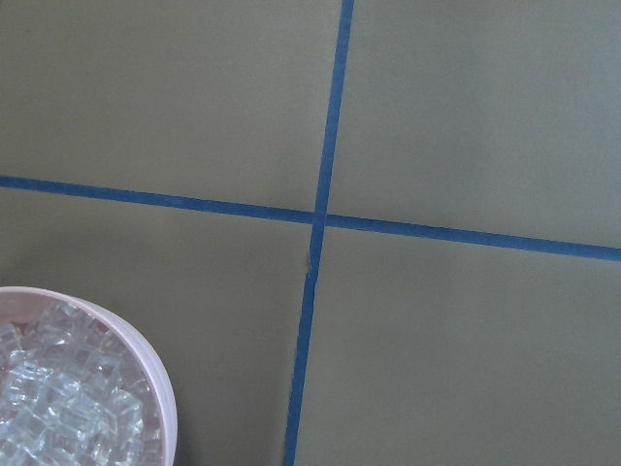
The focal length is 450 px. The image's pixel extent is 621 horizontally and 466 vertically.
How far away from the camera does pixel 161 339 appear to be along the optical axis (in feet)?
1.22

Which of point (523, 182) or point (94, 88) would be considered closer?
point (523, 182)

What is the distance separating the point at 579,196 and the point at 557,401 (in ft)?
0.54

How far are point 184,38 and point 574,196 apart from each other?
35.6 cm

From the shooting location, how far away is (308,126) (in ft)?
1.25

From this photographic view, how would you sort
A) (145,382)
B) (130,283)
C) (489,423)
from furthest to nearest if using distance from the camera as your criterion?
(130,283), (489,423), (145,382)

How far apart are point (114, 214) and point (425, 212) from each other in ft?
0.86

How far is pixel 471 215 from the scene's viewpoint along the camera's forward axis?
36.7 cm

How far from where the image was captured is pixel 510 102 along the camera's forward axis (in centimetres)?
37.3

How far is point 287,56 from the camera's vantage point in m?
0.39

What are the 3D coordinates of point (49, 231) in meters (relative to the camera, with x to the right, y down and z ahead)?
(-0.225, 0.000, 0.385)

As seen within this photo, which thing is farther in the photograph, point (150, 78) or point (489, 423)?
point (150, 78)

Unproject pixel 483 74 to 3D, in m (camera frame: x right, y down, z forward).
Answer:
(0.144, -0.132, 0.377)

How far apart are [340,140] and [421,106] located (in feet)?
0.24

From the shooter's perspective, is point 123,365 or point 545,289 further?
point 545,289

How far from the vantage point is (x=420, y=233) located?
36.8 centimetres

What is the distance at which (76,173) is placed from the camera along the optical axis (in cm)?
38.8

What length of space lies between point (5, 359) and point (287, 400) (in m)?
0.21

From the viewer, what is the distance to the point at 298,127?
0.38 meters

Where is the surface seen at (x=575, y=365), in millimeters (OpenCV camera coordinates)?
(208, 106, 352)

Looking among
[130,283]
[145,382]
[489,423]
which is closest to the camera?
[145,382]

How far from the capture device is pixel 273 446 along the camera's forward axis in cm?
35.9

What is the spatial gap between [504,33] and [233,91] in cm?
23.5
